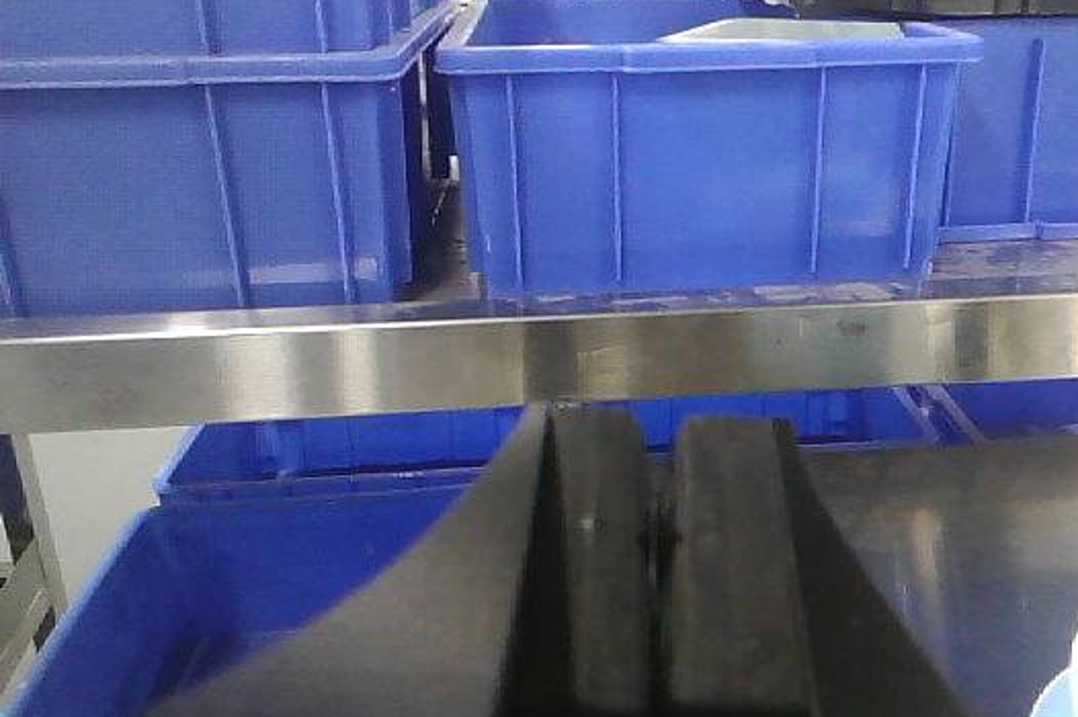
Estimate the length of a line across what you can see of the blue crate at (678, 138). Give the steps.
Physical size ≈ 31.4 cm
Opposite edges: (457, 148), (948, 128)
Apparent size = √((948 - 457)² + (148 - 128)²) = 491 px
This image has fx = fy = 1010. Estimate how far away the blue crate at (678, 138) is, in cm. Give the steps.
Distance from the camera = focal length · physical size / apparent size = 1010 · 31.4 / 491 = 64.6 cm
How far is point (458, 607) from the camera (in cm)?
7.4
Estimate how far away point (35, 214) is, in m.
0.615
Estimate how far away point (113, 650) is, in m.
1.037
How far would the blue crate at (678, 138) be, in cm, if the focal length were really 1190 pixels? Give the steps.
Distance from the camera = focal length · physical size / apparent size = 1190 · 31.4 / 491 = 76.1 cm
